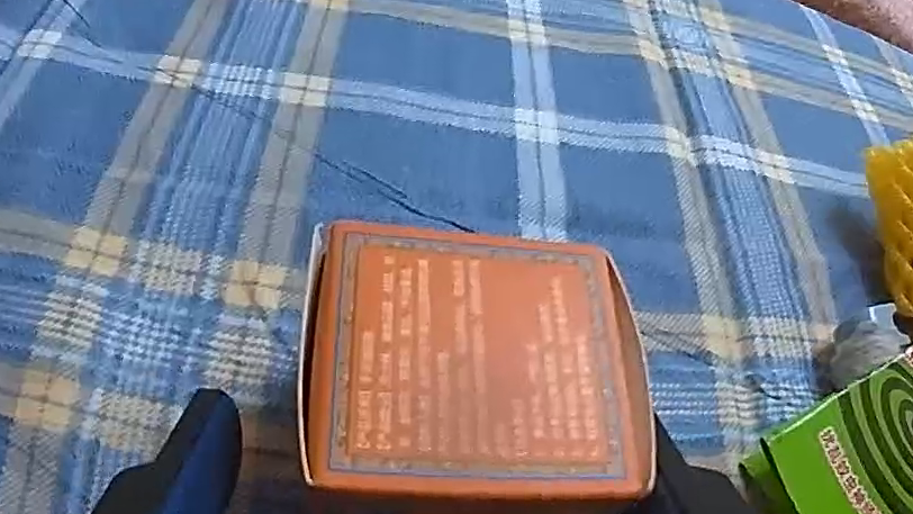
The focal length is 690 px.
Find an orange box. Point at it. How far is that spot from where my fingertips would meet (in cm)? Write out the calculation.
Where the fingertips would meet: at (424, 405), depth ≈ 13.1 cm
Orange box: at (475, 406), depth ≈ 9.3 cm
Ahead = object depth − fingertip depth = 9.3 − 13.1 = -3.8 cm
Right of the fingertips ≈ 0.7 cm
Down from the fingertips ≈ -1.0 cm
Total distance = √(ahead² + right² + down²) = √((-3.8)² + 0.7² + (-1.0)²) = 4.0 cm
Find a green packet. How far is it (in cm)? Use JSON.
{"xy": [905, 467], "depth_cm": 11.9}
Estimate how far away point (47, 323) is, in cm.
13.2
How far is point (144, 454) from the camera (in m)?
0.120
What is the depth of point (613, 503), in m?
0.090
